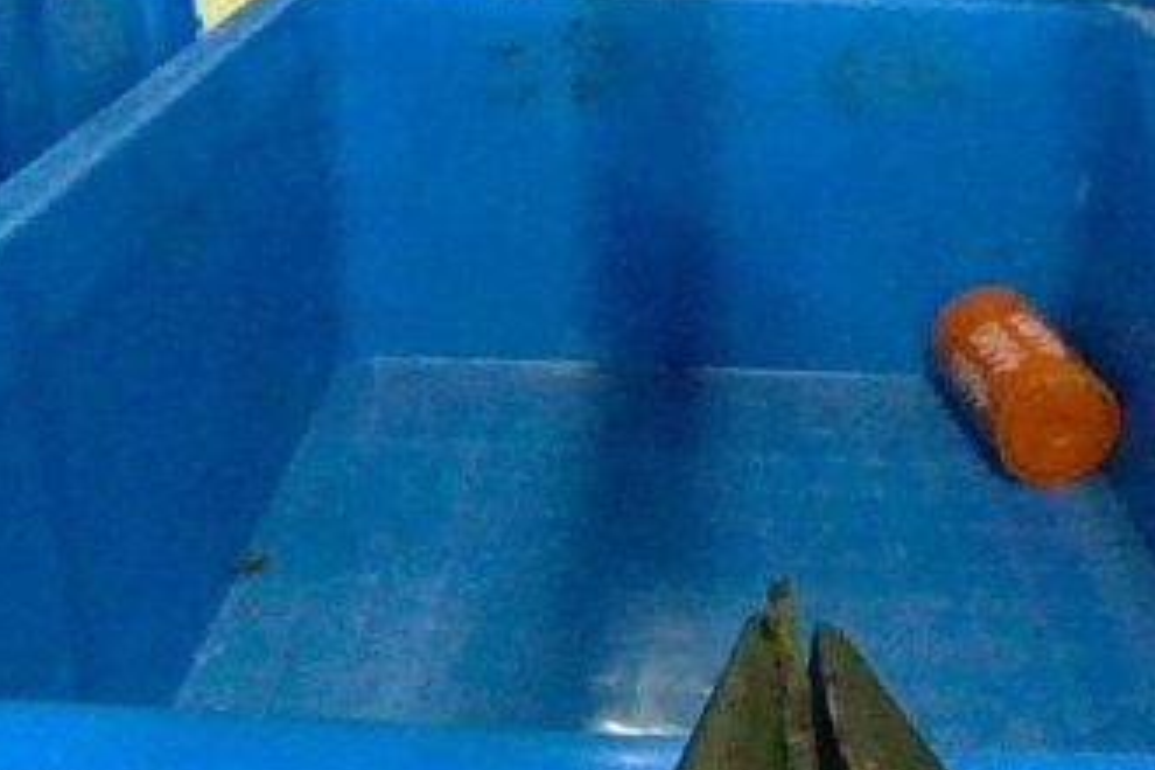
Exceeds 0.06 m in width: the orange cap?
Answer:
No.
